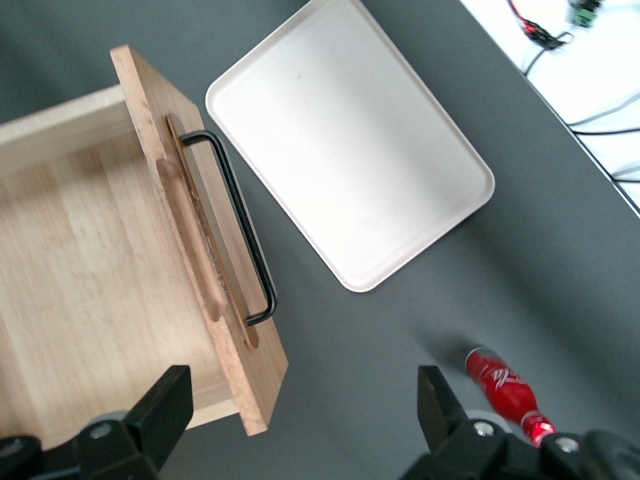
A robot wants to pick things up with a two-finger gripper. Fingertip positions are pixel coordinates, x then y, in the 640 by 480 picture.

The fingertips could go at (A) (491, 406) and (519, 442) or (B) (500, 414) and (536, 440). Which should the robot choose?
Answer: B

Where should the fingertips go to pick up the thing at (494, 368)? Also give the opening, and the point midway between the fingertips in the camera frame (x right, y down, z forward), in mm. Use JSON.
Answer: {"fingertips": [[501, 427], [553, 401]], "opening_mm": 64, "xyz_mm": [226, 195, 427]}

